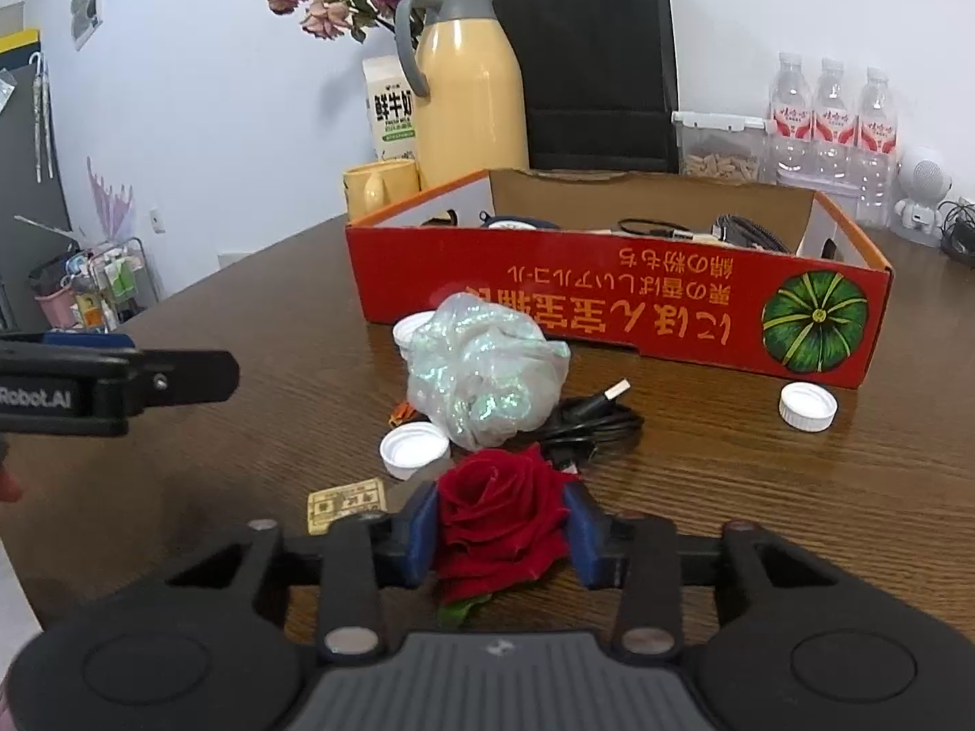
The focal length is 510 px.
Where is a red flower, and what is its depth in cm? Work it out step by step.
Pixel: (502, 512)
Opposite edges: (500, 589), (506, 451)
Apparent size = sqrt((506 - 500)^2 + (589 - 451)^2) = 138 px
Actual size: about 3.8 cm
Distance = focal length * actual size / apparent size = 510 * 3.8 / 138 = 14.0 cm
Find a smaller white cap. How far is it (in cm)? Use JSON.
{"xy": [807, 405], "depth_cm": 20.9}
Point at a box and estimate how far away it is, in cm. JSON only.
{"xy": [804, 314], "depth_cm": 22.2}
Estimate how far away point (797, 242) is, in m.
0.395
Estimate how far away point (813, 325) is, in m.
0.222
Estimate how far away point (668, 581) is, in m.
0.071
